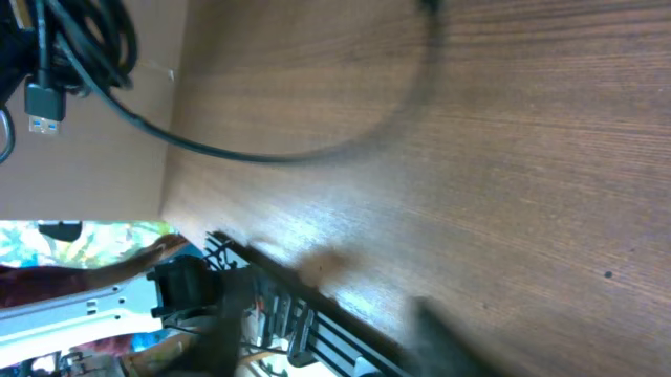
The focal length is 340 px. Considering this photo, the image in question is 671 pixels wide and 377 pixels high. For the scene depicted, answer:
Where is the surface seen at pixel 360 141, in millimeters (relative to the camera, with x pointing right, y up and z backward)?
(34, 57, -424)

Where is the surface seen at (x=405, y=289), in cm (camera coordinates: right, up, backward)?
(7.8, -10.9, -36.4)

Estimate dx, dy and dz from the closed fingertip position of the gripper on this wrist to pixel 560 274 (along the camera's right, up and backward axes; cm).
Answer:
(17.9, -3.3, -16.9)

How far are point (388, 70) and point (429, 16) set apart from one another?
0.231 ft

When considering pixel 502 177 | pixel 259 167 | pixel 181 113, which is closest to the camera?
pixel 502 177

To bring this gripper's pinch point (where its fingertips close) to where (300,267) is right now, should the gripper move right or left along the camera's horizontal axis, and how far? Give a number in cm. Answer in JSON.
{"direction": "left", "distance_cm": 4.6}

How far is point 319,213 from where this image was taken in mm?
468

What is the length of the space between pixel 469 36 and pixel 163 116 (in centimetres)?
80.9

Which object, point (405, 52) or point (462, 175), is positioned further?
point (405, 52)

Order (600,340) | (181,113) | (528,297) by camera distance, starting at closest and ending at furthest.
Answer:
(600,340) < (528,297) < (181,113)

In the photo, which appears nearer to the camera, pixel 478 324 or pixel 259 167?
pixel 478 324

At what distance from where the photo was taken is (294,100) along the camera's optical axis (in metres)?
0.527

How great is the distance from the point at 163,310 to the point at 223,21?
1.959ft

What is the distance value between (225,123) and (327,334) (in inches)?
18.17

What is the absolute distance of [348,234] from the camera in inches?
16.81

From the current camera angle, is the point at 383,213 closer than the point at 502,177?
No

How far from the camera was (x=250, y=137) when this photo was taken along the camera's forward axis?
614mm

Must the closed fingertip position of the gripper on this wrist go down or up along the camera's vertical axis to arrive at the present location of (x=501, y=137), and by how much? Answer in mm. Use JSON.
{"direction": "up", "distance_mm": 80}

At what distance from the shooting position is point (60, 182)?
773mm

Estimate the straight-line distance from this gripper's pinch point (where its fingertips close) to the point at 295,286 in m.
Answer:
0.418

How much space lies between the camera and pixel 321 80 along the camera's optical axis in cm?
48.5

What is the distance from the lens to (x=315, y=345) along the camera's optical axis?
42.9 cm

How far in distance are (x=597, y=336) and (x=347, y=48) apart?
0.397 m

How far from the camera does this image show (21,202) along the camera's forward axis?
0.735 metres

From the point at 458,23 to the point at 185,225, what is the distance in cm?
71.1

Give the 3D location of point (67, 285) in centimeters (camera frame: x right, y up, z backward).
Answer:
(-38.2, -14.1, -48.6)

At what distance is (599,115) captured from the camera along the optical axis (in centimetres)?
25.3
